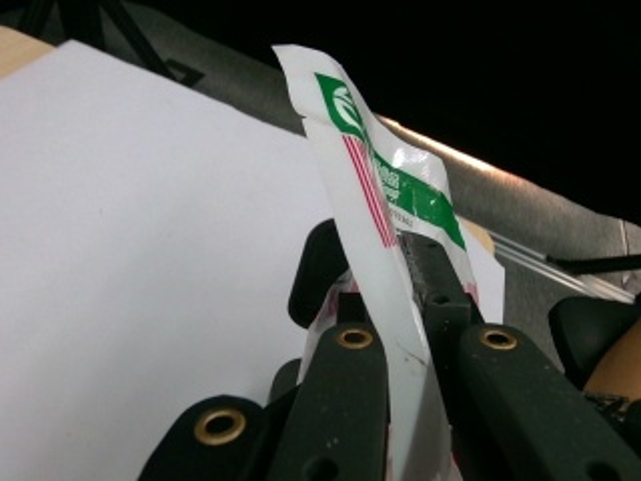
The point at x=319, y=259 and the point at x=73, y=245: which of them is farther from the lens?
The point at x=73, y=245
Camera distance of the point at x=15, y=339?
29.2 cm
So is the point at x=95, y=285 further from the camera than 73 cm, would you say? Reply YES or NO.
NO
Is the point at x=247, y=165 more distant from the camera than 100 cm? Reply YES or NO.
NO
